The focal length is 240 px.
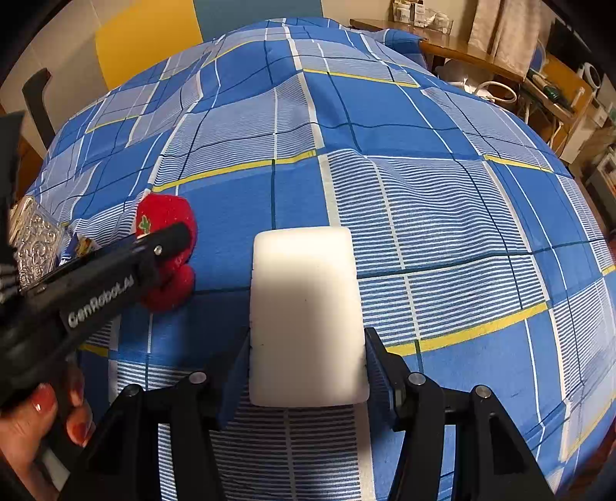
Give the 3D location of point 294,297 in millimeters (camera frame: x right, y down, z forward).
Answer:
(-6, 14, 118)

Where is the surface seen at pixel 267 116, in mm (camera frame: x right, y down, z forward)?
(-42, -168, 220)

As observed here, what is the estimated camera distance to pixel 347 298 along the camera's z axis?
116 millimetres

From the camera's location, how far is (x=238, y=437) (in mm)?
107

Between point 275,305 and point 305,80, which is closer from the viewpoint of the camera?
point 275,305

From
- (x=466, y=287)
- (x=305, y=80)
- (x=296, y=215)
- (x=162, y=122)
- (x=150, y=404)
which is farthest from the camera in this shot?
(x=162, y=122)

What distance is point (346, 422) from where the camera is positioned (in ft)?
0.352

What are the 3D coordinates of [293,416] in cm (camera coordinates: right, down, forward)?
(-0.7, 8.0, 11.1)

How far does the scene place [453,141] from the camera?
18.7cm

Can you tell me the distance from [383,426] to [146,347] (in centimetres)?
16.0

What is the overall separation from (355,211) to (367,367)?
10.4cm

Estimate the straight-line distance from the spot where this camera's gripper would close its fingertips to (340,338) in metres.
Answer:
0.026

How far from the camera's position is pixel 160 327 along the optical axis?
13.8cm

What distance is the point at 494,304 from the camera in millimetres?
122

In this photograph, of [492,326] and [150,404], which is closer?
[150,404]

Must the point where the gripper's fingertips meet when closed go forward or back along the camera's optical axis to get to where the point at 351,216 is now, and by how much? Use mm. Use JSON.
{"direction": "forward", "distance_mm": 29}

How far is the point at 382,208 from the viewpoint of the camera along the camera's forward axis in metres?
0.158

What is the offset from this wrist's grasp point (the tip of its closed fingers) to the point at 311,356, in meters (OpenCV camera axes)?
(0.001, 0.004, -0.024)

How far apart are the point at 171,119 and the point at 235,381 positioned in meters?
0.425

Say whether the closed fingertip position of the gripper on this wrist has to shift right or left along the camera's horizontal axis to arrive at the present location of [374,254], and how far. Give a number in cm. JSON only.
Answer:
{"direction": "right", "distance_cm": 4.2}

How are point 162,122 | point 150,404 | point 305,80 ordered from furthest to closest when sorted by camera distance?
point 162,122
point 305,80
point 150,404

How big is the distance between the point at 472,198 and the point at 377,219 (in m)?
0.094

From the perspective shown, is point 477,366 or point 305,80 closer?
point 477,366

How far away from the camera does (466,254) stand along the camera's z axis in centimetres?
13.8

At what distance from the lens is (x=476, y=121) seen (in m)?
0.204

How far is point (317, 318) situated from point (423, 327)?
2.57 inches

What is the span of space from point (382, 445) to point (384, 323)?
72 mm
